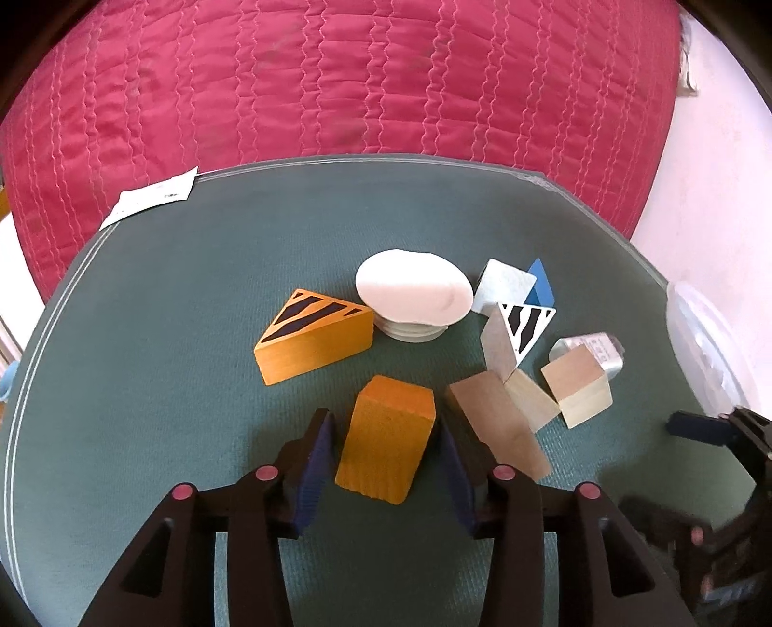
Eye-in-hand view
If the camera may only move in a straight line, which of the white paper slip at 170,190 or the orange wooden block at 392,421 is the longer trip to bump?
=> the white paper slip
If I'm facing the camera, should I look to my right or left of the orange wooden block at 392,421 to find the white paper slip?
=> right
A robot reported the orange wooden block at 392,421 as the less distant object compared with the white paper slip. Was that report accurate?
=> yes
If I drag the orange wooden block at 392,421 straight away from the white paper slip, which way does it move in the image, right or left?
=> right
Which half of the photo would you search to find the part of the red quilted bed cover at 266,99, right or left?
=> left
